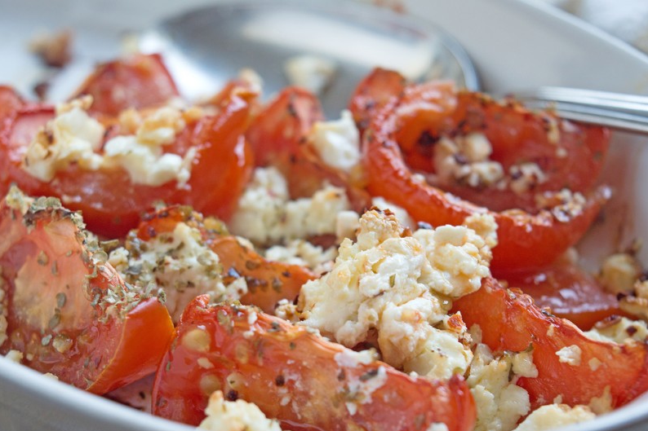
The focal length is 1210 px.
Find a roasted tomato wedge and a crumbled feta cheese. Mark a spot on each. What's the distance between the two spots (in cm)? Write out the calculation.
Roasted tomato wedge: pixel (304, 384), depth ≈ 21.6 cm
Crumbled feta cheese: pixel (402, 292), depth ≈ 22.8 cm
Gap in the image plane ≈ 2.5 cm
Depth gap = 22.8 - 21.6 = 1.2 cm
Distance = √(gap in the image plane² + depth gap²) = √(2.5² + 1.2²) = 2.8 cm
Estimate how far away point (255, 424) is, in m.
0.207
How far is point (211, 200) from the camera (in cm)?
27.7
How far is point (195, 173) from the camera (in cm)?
27.1
